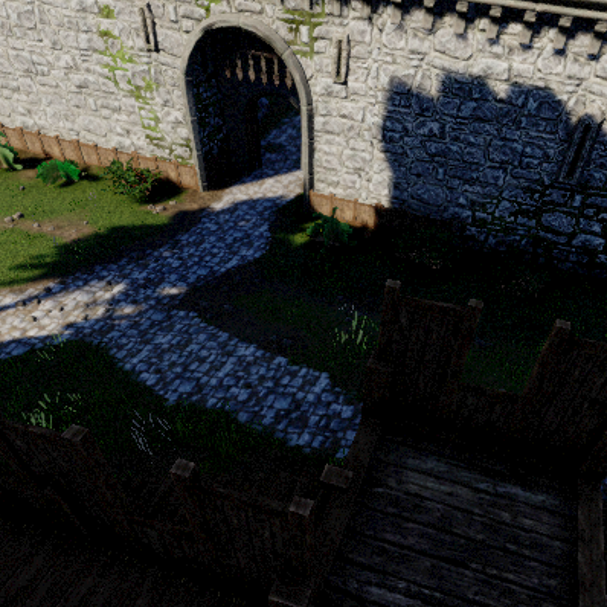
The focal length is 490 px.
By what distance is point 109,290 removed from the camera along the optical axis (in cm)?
1762

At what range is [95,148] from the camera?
2429 cm

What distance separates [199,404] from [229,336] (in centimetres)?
292

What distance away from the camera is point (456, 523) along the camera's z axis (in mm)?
5505

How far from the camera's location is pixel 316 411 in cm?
1170

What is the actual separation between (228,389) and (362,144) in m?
11.2

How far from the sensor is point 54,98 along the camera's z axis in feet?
78.3

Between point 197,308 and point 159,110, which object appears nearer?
point 197,308

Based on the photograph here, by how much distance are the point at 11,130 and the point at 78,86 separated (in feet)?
16.6

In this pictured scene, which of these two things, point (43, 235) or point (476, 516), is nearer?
point (476, 516)

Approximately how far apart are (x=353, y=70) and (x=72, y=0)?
10.9 meters

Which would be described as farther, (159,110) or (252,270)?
(159,110)

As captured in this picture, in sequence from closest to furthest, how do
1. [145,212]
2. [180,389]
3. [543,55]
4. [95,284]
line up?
[180,389] → [543,55] → [95,284] → [145,212]

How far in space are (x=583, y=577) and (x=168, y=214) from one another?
20067mm

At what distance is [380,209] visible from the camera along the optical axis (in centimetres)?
2022

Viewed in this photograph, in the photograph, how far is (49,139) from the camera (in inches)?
989

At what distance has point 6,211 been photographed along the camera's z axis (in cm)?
2178

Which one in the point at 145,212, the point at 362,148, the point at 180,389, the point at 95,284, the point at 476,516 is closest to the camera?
the point at 476,516

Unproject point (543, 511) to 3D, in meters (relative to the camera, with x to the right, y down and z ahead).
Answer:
(3.05, 2.64, 5.58)

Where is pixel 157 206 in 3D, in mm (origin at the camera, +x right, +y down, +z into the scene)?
(-5956, -3852, 22242)

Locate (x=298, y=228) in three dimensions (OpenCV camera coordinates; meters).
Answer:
(-0.09, -2.95, 20.97)

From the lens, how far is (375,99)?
18.2 meters

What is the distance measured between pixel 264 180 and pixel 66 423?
15038 millimetres
